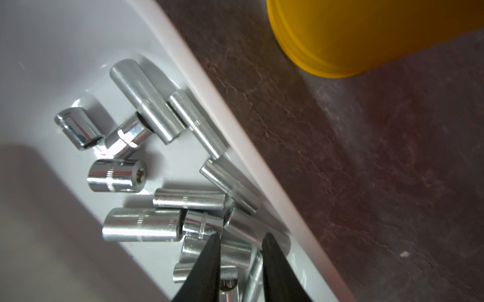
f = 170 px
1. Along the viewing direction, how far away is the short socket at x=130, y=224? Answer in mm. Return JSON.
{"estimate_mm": 112}
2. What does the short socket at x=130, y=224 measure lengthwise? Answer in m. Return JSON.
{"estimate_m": 0.051}
